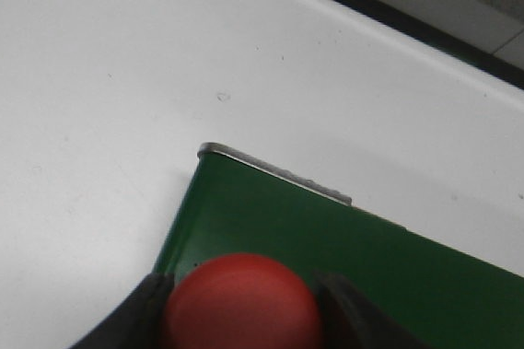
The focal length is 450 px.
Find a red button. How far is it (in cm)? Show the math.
Pixel: (244, 342)
Endpoints: (160, 343), (320, 343)
Size in pixels = 320 - 160 = 160 px
Physical size ≈ 3.6 cm
Depth = focal length · physical size / size in pixels = 450 · 3.6 / 160 = 10.1 cm
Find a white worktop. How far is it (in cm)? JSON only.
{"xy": [64, 138], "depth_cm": 27.7}
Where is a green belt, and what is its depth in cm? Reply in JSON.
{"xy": [313, 249], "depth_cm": 21.9}
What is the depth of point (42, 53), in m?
0.29
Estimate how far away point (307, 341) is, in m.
0.10
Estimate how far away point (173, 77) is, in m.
0.30
